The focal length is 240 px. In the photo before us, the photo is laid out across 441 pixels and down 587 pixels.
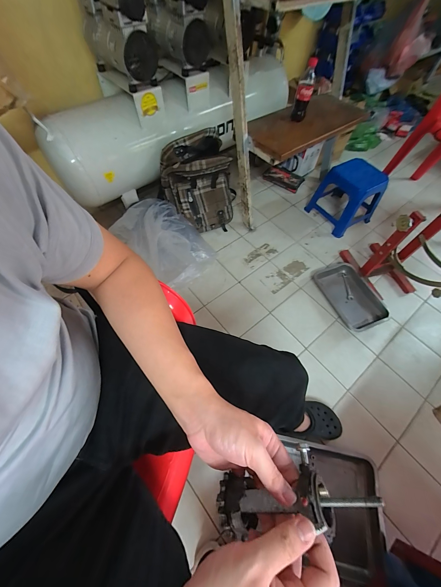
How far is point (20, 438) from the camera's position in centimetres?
22.8

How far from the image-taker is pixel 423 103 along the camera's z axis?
5.104ft

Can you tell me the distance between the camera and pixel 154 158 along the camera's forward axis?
97.1cm

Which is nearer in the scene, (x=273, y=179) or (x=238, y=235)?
(x=238, y=235)

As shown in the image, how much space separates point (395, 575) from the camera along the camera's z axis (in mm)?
522

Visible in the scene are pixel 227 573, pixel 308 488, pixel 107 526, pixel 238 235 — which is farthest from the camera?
pixel 238 235

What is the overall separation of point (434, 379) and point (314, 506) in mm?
936

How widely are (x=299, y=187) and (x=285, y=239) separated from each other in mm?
379

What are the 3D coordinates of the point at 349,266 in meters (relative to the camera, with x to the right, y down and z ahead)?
(0.574, -0.119, 1.060)

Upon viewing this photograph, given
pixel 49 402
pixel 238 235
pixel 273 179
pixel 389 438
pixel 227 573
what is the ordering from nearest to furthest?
pixel 227 573 < pixel 49 402 < pixel 389 438 < pixel 238 235 < pixel 273 179

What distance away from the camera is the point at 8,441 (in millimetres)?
222

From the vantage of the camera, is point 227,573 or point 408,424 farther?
point 408,424

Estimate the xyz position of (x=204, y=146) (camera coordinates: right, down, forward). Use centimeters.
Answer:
(-6.6, -58.5, 94.6)

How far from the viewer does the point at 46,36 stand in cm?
74.3

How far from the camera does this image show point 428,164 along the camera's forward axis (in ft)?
4.18

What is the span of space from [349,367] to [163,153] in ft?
3.56

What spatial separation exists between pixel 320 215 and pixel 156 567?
1354 millimetres

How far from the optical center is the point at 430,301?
100.8 centimetres

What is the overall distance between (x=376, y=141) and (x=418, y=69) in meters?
0.69

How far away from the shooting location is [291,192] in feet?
4.43

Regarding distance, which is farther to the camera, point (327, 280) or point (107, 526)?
point (327, 280)

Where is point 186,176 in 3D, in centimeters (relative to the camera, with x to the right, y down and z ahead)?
(-13.2, -45.8, 93.1)

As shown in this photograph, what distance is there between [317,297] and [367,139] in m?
1.18
